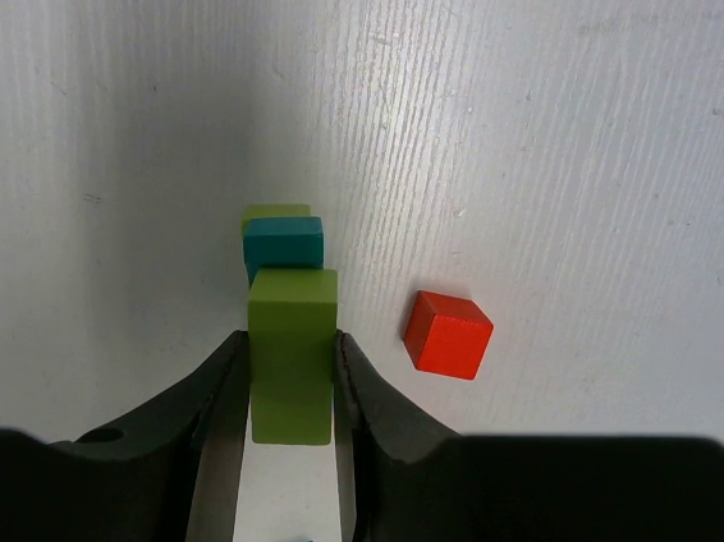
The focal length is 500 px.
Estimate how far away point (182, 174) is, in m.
0.191
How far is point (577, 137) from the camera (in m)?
0.190
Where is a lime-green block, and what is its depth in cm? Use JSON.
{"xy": [293, 302], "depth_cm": 13.9}
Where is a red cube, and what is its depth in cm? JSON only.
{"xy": [447, 336], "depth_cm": 19.3}
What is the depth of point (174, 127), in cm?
18.5
